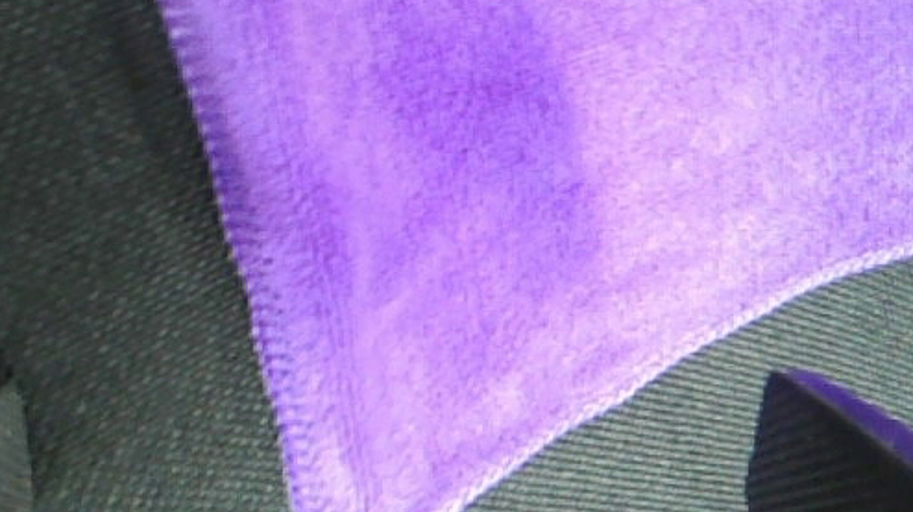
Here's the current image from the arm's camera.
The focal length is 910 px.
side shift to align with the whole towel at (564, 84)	right by 2.8 centimetres
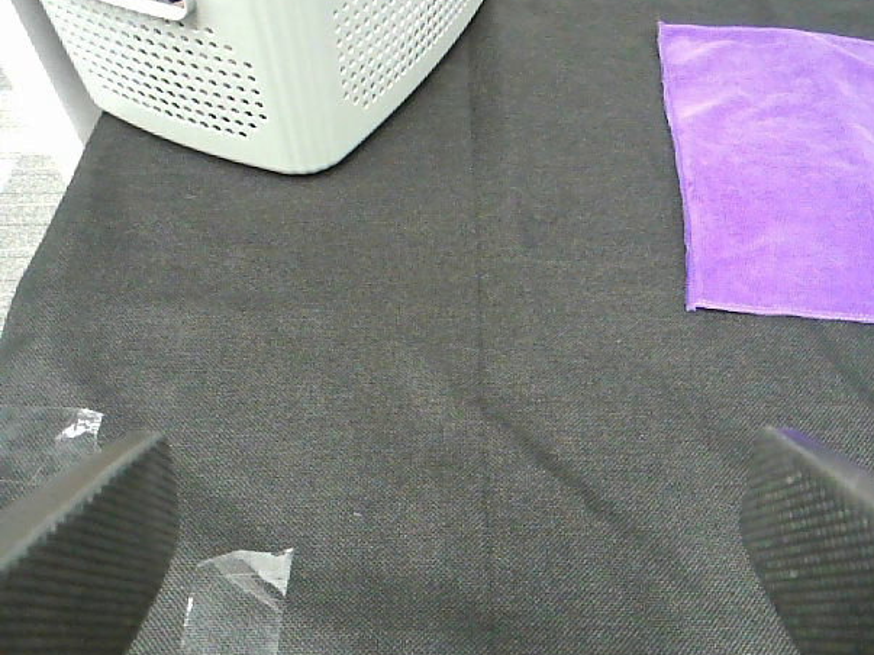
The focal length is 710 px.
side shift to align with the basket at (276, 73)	left by 10.7 centimetres
